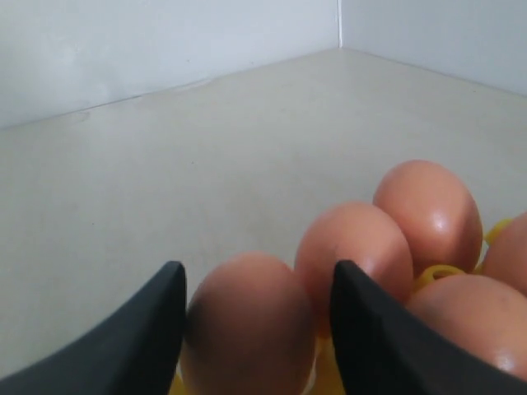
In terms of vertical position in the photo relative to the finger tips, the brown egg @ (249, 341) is further down.
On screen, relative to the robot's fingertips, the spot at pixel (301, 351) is lower.
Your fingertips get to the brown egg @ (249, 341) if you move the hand 3mm to the left, 3mm down and 19mm back.
